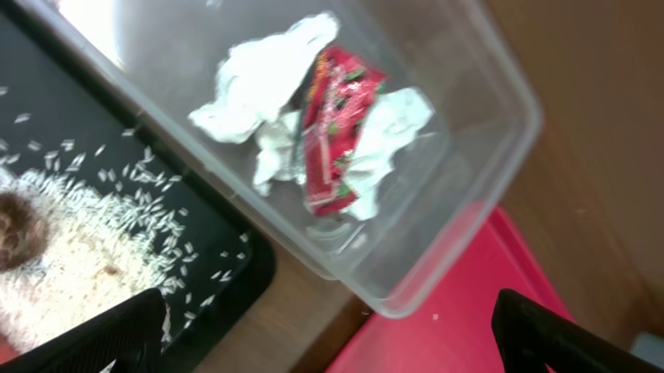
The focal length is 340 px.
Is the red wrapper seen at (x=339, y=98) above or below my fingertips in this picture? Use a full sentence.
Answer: The red wrapper seen at (x=339, y=98) appears above the fingertips in the picture.
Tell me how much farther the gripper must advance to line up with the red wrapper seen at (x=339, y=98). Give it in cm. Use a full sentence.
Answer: The approach depth from the fingertips to the red wrapper seen at (x=339, y=98) is about 18.2 cm.
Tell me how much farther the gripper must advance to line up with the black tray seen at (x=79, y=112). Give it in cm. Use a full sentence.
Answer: The approach depth from the fingertips to the black tray seen at (x=79, y=112) is about 14.3 cm.
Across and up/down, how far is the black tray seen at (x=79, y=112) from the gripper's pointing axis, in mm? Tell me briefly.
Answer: Shift 163 mm to the left and 21 mm up.
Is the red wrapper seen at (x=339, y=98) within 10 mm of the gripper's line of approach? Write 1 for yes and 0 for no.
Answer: 0
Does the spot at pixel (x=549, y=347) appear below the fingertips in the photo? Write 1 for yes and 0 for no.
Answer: 1.
